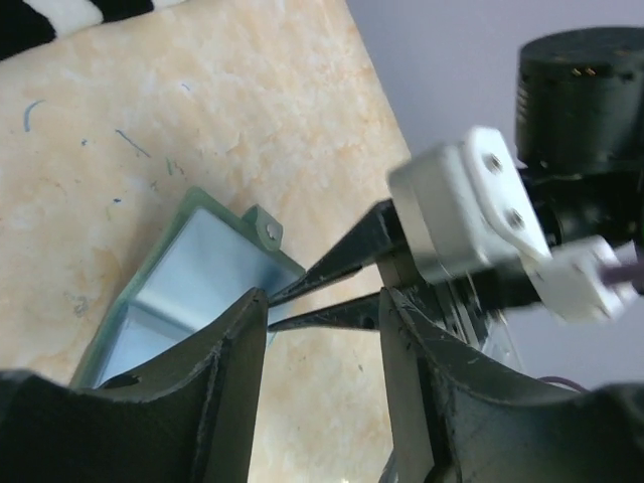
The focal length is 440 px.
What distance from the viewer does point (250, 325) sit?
0.11 m

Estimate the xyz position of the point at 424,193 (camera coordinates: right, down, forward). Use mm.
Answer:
(32, -15, 137)

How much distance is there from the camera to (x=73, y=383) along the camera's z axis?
0.683 ft

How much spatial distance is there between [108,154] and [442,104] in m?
0.48

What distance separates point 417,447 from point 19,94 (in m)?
0.24

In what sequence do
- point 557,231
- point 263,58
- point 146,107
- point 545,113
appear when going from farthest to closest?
1. point 263,58
2. point 146,107
3. point 557,231
4. point 545,113

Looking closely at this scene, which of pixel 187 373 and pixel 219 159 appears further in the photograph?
pixel 219 159

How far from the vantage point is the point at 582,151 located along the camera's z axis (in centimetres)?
19.4

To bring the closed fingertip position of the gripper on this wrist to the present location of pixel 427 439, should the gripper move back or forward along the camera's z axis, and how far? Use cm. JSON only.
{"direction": "back", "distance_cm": 6.9}

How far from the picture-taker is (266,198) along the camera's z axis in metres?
0.34

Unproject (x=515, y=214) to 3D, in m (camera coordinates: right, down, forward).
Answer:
(0.062, -0.009, 0.138)

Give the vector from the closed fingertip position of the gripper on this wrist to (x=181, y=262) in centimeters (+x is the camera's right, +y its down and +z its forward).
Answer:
(-7.6, -0.8, 8.7)

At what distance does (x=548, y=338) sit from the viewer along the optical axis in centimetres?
69.1

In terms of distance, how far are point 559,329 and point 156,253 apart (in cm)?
64.6

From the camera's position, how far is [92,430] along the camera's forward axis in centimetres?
4.3

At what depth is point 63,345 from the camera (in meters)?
0.21

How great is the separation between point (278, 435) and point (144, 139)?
0.705 feet

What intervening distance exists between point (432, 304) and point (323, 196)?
0.740ft

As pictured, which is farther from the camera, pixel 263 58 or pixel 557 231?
pixel 263 58

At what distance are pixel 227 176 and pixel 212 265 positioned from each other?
3.52 inches

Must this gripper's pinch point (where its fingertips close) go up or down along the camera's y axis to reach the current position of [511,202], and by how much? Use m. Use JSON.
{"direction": "up", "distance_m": 0.032}

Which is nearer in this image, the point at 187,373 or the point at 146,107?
the point at 187,373

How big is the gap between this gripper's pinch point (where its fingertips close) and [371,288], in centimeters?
29.8

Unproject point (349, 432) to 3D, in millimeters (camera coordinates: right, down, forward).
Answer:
(23, 158, 359)

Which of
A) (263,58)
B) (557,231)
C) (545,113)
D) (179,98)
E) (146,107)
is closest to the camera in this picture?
(545,113)

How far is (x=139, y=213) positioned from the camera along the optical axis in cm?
25.4

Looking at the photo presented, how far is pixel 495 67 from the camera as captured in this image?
549 millimetres
